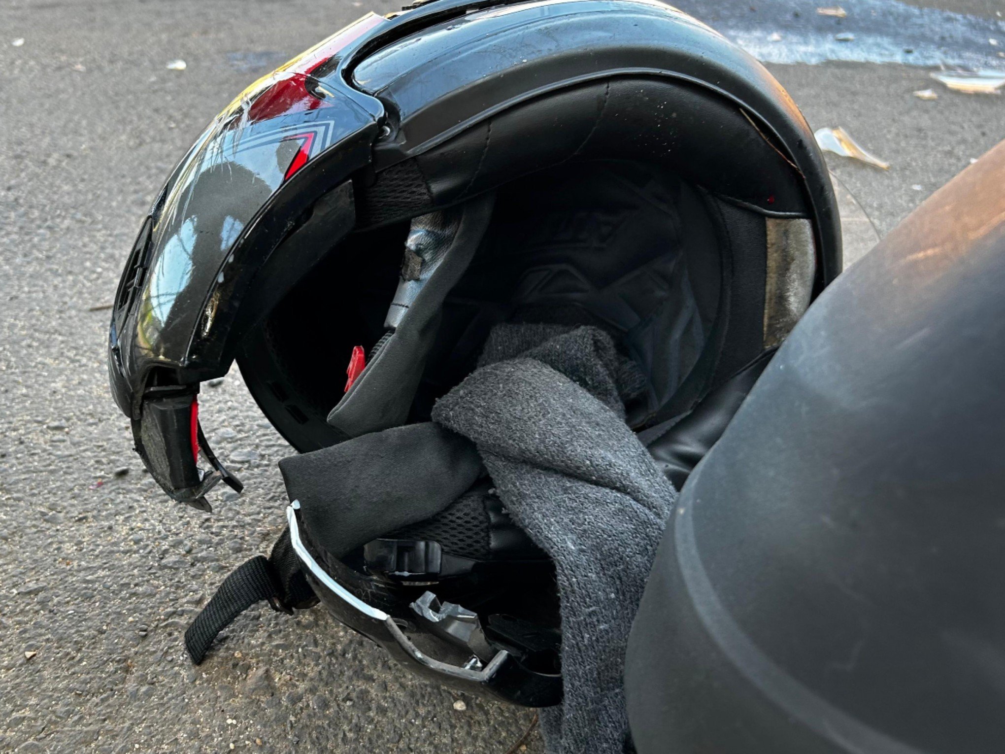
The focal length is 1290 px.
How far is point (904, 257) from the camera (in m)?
0.323
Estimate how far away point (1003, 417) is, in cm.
30.2
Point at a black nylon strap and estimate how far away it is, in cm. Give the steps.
Position in the image: (250, 591)
Opposite edges: (185, 641), (298, 561)
Size in the image = sqrt((298 - 185)**2 + (641 - 561)**2) = 138 px
Physical size ~ 5.5 cm
Distance from the camera = focal length * physical size / size in the image = 1290 * 5.5 / 138 = 51.4 cm
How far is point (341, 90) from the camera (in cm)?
43.2
